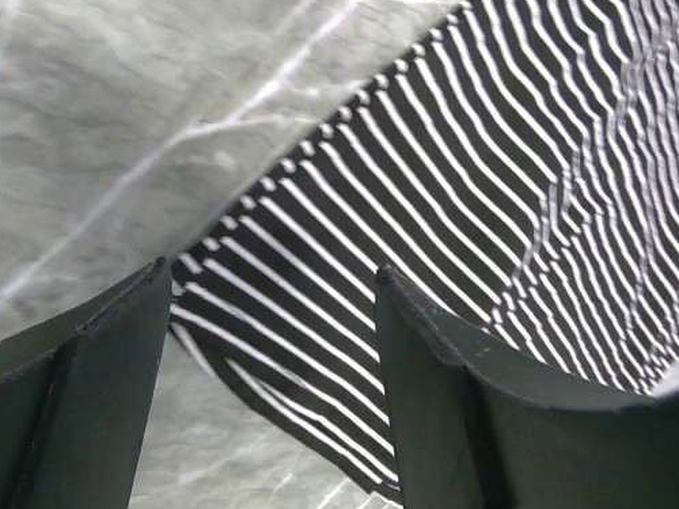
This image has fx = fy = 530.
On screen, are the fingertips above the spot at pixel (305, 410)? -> yes
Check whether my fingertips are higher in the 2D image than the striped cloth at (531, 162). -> no
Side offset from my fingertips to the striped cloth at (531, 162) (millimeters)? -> 122 mm to the right
